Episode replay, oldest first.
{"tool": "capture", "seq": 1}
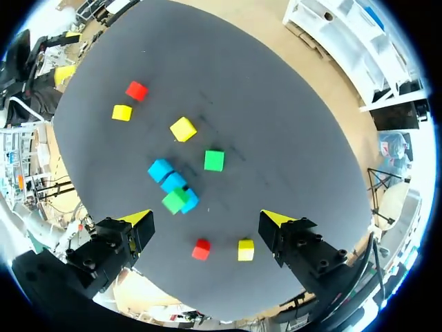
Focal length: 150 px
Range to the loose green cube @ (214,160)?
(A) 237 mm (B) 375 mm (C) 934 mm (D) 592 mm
A
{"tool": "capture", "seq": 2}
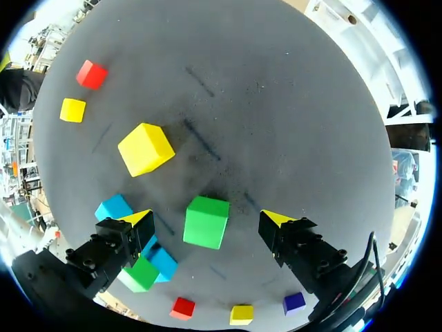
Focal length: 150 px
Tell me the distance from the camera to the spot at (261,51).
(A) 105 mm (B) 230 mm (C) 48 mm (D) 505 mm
A
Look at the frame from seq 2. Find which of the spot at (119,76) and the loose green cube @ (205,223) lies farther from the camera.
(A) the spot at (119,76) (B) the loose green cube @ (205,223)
A
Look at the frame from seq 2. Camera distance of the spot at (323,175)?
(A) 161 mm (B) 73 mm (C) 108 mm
C
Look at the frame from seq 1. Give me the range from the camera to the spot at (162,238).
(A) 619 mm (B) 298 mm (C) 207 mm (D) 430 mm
B
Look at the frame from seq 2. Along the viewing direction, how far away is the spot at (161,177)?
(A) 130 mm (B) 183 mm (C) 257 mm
A
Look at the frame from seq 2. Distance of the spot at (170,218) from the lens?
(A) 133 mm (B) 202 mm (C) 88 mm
A
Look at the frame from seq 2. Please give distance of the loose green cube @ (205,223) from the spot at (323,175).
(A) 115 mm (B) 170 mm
A
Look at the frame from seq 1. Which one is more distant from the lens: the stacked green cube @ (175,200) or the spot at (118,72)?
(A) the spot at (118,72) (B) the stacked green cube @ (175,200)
A
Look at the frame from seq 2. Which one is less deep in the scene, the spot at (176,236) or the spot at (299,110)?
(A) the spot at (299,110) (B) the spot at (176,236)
A
